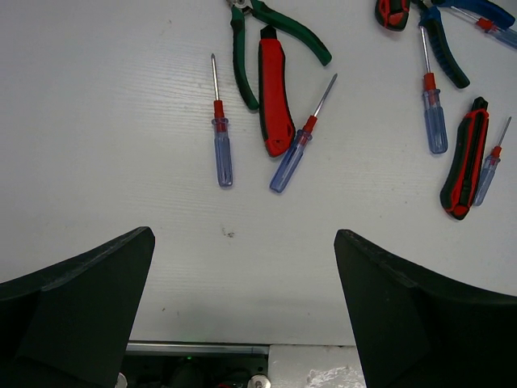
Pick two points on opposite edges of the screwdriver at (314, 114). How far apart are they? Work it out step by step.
Physical span ≈ 16.8 cm
Endpoints: (274, 191), (337, 73)
Span in pixels = sqrt((337 - 274)^2 + (191 - 73)^2) = 134 px
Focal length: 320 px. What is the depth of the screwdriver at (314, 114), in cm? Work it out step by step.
Distance from the camera = focal length * physical span / span in pixels = 320 * 16.8 / 134 = 40.1 cm
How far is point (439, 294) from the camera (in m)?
0.070
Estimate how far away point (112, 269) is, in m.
0.109
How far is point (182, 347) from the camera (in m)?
0.389
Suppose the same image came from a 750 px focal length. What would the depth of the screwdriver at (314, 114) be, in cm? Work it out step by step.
Distance from the camera = focal length * physical span / span in pixels = 750 * 16.8 / 134 = 94.0 cm
